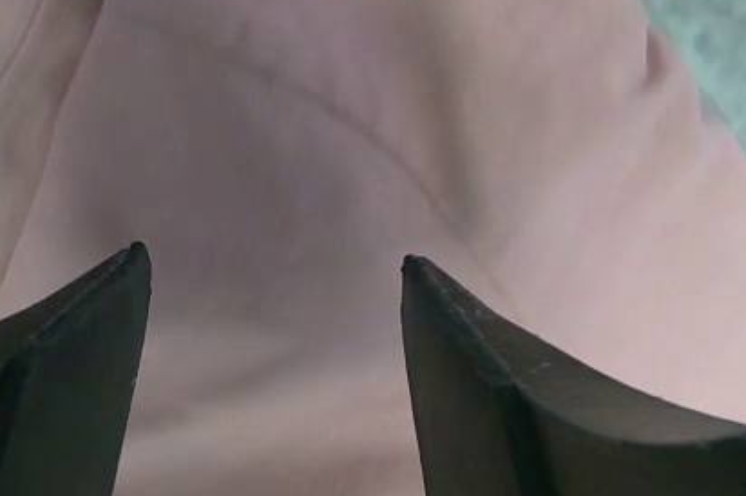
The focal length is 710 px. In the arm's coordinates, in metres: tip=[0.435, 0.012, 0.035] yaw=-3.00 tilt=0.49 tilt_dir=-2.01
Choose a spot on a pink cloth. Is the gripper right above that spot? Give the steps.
Pink cloth: pixel (366, 44)
Where the gripper would land: (253, 220)
Gap right in the picture ≈ 0.025 m
Gap up in the picture ≈ 0.041 m
Picture right, in the arm's axes = (cos(yaw), sin(yaw)) = (cos(-3.00), sin(-3.00)) = (-0.990, -0.141)
Picture up, in the arm's axes = (-sin(yaw), cos(yaw)) = (0.141, -0.990)
Move = gap right × picture right + gap up × picture up = 0.025 × (-0.990, -0.141) + 0.041 × (0.141, -0.990) = (-0.019, -0.044) m
Goal = tip + move = (0.435, 0.012) + (-0.019, -0.044) = (0.416, -0.032) m
Distance to move = √((-0.019)² + (-0.044)²) = 0.048 m
Lined up (within 0.02 m)? 0.048 ≥ 0.02, so no
